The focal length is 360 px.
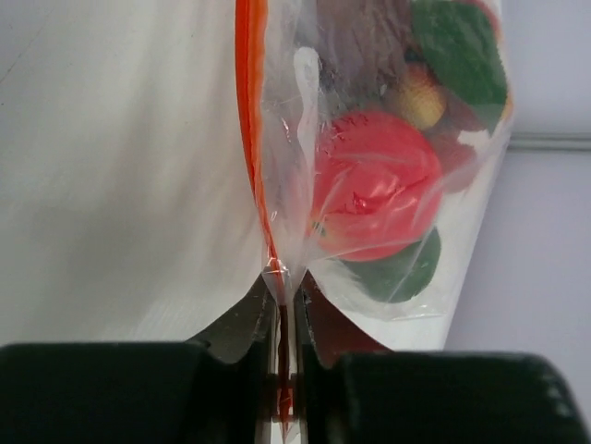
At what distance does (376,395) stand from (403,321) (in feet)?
1.361

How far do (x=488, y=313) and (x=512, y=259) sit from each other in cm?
11.5

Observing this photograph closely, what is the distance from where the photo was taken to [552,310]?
0.593 metres

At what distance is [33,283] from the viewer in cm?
12.0

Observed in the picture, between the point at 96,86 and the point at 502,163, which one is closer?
the point at 96,86

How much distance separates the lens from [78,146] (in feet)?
0.411

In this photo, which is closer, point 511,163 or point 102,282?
point 102,282

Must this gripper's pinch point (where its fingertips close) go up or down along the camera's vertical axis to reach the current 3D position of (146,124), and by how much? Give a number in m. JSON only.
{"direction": "up", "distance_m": 0.060}

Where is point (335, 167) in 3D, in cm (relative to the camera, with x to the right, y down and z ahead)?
(2.1, -3.0, 18.7)

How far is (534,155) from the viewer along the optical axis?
76.0cm

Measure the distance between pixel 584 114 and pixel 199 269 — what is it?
2.616 feet

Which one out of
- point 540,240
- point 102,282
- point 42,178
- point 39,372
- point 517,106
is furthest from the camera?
point 517,106

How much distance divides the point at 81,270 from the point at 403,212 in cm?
15.1

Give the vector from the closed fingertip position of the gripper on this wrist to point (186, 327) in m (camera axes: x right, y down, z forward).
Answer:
(-0.049, 0.029, 0.025)

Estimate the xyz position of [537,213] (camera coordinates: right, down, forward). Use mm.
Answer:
(469, -23, 692)

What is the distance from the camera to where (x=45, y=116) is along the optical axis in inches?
4.58

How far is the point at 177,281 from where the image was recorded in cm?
16.6

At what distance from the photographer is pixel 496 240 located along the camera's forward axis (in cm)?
69.8

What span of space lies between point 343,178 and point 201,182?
0.071 meters

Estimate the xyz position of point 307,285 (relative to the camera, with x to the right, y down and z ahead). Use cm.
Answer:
(0.4, 2.0, 12.2)

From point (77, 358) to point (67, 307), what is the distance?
11.8 centimetres

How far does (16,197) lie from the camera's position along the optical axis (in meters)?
0.113

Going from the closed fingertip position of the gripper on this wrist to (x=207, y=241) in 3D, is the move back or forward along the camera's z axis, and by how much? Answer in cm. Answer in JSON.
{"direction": "forward", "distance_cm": 2.7}

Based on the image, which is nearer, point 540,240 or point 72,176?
point 72,176

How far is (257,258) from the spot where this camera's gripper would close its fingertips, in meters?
0.060

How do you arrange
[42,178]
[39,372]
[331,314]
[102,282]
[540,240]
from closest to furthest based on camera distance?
[39,372], [331,314], [42,178], [102,282], [540,240]

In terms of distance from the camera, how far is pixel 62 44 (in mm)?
117
